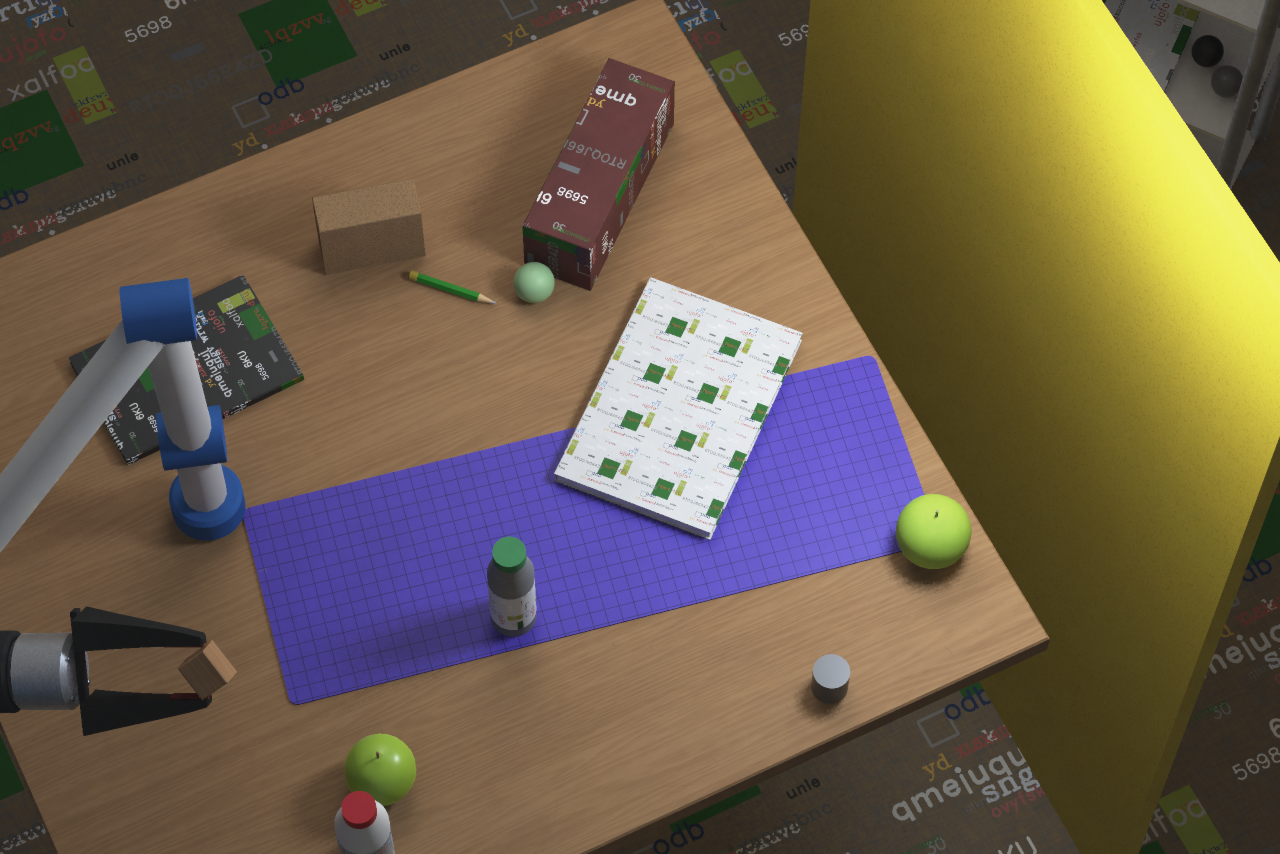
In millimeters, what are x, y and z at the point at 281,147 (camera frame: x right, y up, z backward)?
(-356, 278, -3346)

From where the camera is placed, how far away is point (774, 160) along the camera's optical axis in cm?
441.4

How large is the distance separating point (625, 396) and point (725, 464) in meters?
0.119

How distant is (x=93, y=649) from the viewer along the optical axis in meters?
2.784

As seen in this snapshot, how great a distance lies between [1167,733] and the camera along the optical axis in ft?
11.478

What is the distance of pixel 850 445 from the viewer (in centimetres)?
318.9

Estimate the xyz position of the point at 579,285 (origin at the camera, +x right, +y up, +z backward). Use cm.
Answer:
(-5.9, 13.7, -326.8)

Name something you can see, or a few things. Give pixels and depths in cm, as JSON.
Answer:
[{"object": "bottle", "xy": [363, 826], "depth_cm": 288.7}]

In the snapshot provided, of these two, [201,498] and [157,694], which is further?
[201,498]

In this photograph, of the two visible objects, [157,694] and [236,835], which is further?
[236,835]

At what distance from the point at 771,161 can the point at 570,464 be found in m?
1.331

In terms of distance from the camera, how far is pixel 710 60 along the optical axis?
448.8cm

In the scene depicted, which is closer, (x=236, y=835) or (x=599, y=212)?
(x=236, y=835)

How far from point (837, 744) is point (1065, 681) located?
2.429 ft

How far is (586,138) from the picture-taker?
3.260 meters

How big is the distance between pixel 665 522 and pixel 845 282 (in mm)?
833

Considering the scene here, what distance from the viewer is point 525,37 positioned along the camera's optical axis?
14.777 ft

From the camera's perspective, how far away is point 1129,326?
3132mm
